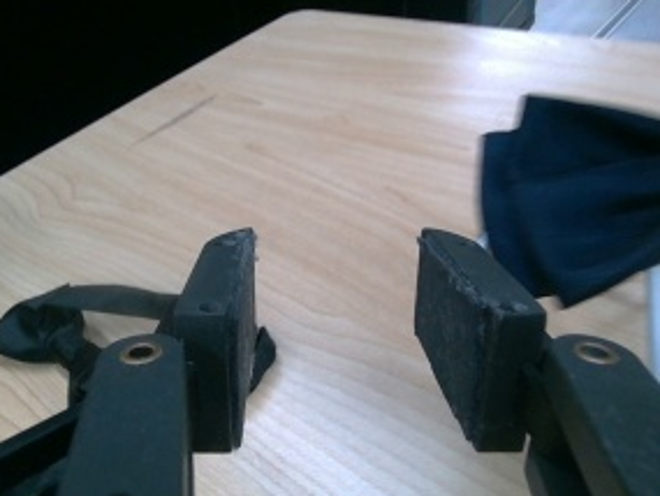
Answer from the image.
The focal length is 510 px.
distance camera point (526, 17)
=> 183.6 cm
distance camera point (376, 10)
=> 132.1 cm
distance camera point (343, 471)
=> 18.2 cm
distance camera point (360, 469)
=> 18.2 cm
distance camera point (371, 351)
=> 21.8 cm
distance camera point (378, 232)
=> 27.2 cm
